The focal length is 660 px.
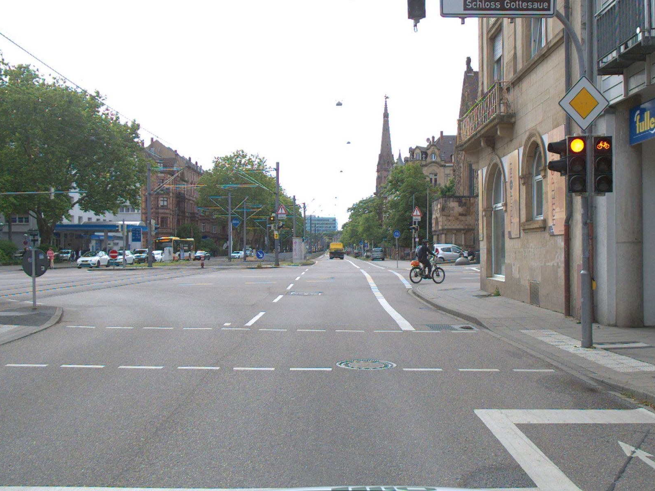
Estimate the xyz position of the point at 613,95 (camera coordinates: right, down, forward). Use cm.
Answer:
(525, -263, 1195)

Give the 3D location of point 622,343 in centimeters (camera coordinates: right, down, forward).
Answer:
(460, 145, 1017)

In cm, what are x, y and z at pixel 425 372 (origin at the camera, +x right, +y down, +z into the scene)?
(118, 147, 799)

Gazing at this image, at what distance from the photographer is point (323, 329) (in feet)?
40.2

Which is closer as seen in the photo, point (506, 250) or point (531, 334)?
point (531, 334)

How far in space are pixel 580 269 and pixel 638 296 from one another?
1314mm

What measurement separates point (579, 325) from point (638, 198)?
97.7 inches

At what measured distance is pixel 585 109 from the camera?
990 cm

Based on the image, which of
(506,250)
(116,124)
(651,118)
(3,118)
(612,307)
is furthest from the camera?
(116,124)

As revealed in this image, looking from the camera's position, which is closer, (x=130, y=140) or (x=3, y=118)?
(x=3, y=118)

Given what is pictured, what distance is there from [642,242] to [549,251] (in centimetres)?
301

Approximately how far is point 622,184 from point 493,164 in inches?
320

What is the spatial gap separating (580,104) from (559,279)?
208 inches

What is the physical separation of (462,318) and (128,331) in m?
7.05

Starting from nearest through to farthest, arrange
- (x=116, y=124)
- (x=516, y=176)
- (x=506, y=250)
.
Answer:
(x=516, y=176), (x=506, y=250), (x=116, y=124)

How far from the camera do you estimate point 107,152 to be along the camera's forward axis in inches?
2910

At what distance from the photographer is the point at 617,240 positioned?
12.1 metres

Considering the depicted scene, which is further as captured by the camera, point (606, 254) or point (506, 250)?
point (506, 250)

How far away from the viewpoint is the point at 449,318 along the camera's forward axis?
1454 cm

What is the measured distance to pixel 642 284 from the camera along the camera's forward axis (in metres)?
11.9

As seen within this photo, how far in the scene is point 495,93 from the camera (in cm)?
1770

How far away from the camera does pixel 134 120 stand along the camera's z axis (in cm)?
8067

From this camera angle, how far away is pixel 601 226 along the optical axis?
12.5 m
